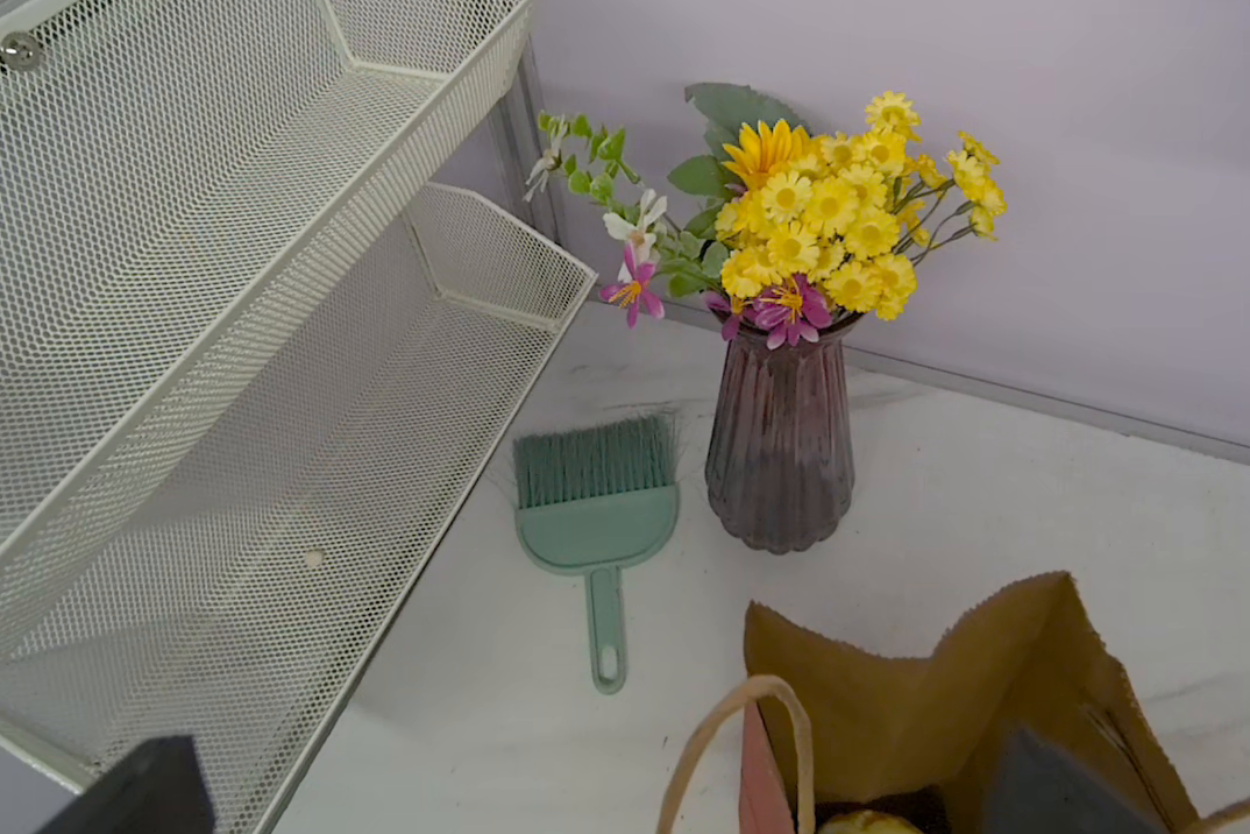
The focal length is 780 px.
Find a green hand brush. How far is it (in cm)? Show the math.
Location: (594, 479)
Endpoints: (590, 428), (611, 693)
Size in the image = sqrt((611 - 590)^2 + (693 - 428)^2) = 266 px
Actual size ≈ 18.8 cm
Depth = focal length * actual size / size in the image = 780 * 18.8 / 266 = 55.1 cm
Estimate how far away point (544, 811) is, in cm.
46.3
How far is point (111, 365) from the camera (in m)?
0.333
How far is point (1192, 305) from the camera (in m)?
0.515
